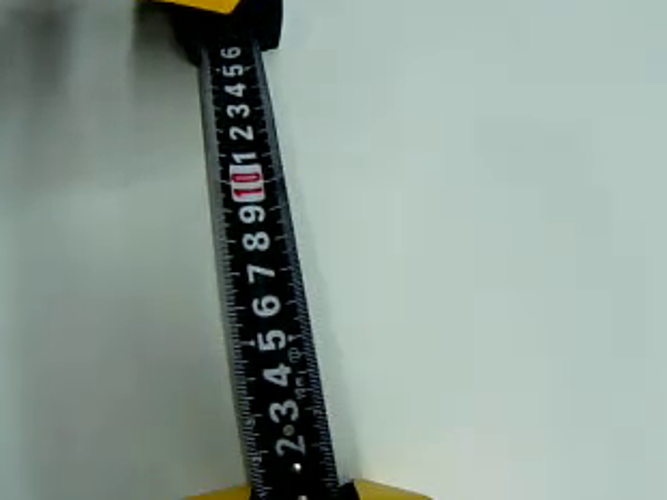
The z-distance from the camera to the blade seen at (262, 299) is 12.3 cm.
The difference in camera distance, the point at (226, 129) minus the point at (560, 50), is -3.5 cm.
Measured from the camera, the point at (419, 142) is 15.8 cm away.
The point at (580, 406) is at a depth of 12.9 cm.
